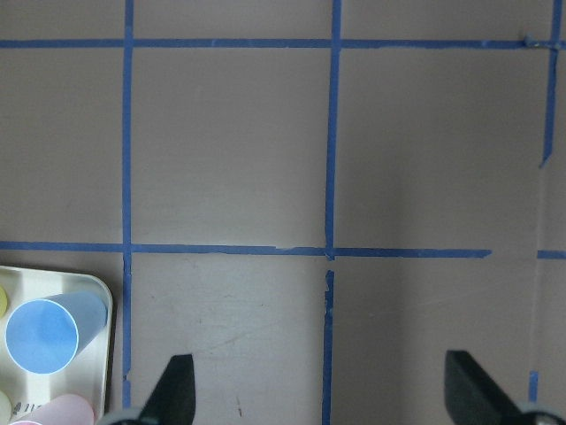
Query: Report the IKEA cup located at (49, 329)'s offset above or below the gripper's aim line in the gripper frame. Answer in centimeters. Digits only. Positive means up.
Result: -10.3
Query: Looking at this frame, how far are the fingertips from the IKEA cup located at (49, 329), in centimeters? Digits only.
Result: 41.3
